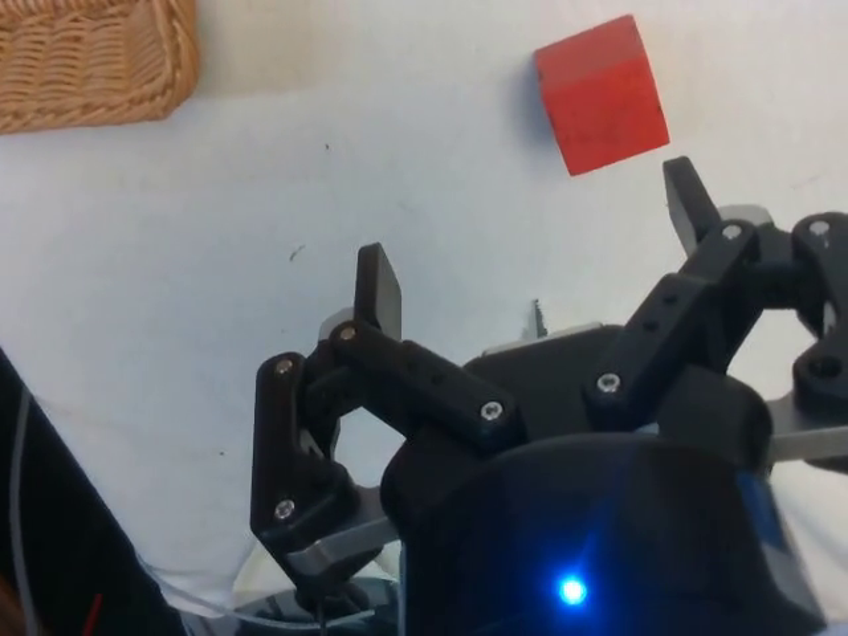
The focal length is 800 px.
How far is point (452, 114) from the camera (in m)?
0.44
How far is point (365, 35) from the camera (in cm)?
41.2
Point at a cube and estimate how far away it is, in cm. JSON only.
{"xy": [600, 94], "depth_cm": 37.1}
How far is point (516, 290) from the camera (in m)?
0.52
